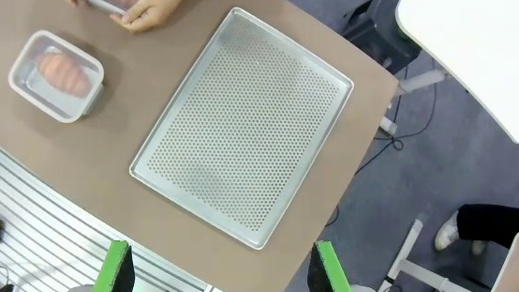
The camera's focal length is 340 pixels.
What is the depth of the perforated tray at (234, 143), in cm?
70.2
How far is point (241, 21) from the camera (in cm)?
67.0
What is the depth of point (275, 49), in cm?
67.5
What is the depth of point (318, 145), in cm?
67.6
